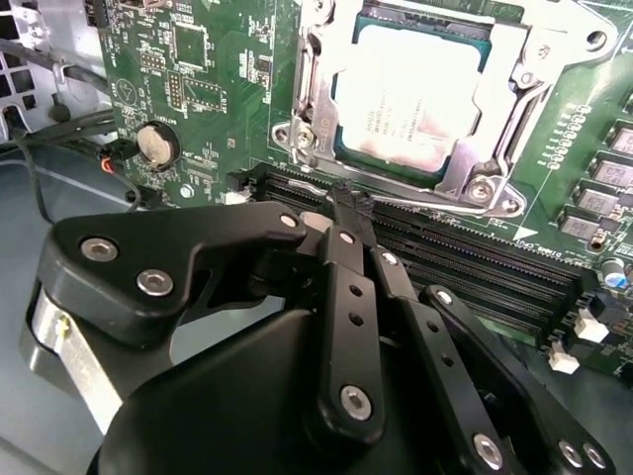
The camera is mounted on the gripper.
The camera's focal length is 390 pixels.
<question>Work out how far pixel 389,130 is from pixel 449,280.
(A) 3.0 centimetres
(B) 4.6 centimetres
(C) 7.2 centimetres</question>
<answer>(C)</answer>
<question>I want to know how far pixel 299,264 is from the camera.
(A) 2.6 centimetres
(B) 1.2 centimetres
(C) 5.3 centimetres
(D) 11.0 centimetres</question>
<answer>(D)</answer>
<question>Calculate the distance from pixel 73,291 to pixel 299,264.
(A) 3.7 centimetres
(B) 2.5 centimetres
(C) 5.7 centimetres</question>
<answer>(C)</answer>
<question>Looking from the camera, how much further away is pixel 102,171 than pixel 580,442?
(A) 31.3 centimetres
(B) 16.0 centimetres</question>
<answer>(B)</answer>
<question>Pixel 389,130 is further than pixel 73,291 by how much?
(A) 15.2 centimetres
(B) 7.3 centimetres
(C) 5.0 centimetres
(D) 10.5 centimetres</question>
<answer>(B)</answer>
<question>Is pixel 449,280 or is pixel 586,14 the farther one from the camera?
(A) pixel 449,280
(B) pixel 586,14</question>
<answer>(A)</answer>
